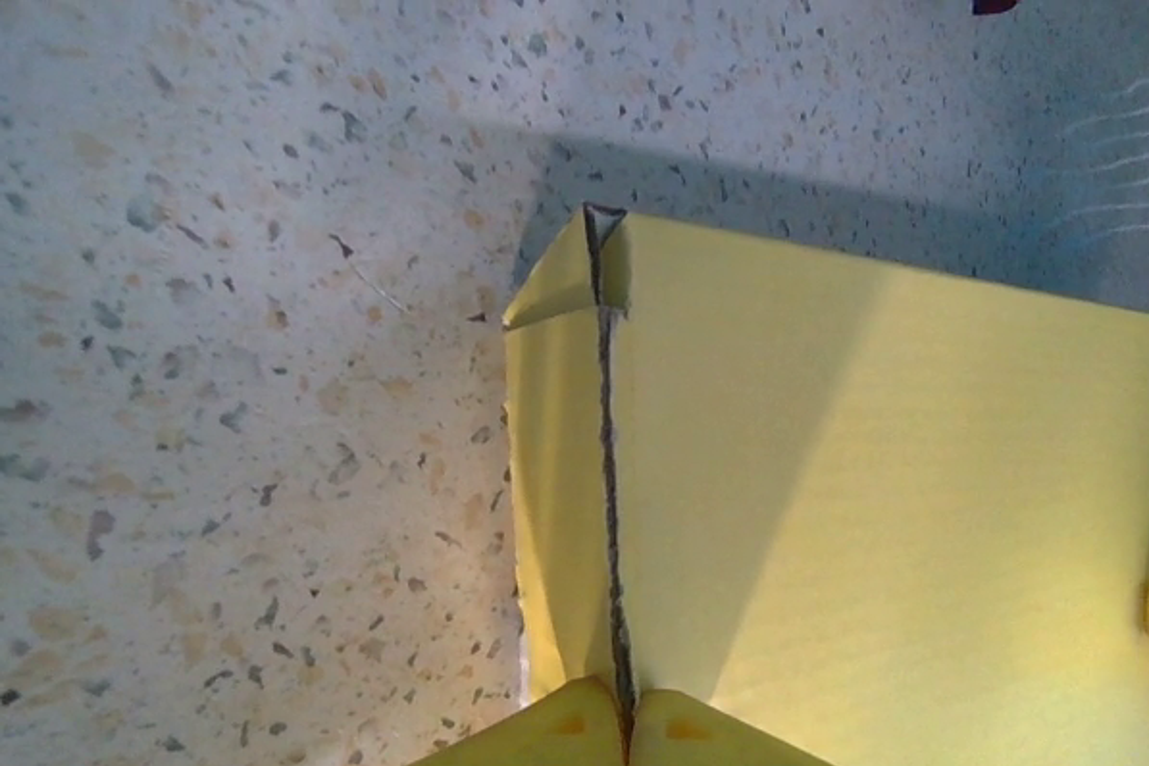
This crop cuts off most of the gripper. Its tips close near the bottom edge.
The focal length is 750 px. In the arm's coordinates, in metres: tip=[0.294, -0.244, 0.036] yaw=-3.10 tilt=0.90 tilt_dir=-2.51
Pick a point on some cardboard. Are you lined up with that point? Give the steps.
Cardboard: at (909, 484)
Spot straight below the gripper: (492, 684)
Error right in the image ≈ 0.056 m
Error up in the image ≈ 0.030 m
Image right, in the arm's axes = (cos(yaw), sin(yaw)) = (cos(-3.10), sin(-3.10)) = (-0.999, -0.042)
Image up, in the arm's axes = (-sin(yaw), cos(yaw)) = (0.042, -0.999)
Move = error right · image right + error up · image up = 0.056 · (-0.999, -0.042) + 0.030 · (0.042, -0.999) = (-0.055, -0.032) m
New position = tip + move = (0.294, -0.244) + (-0.055, -0.032) = (0.239, -0.276) m
Length of the move = √((-0.055)² + (-0.032)²) = 0.064 m
Lined up (within 0.02 m)? 0.064 ≥ 0.02, so no
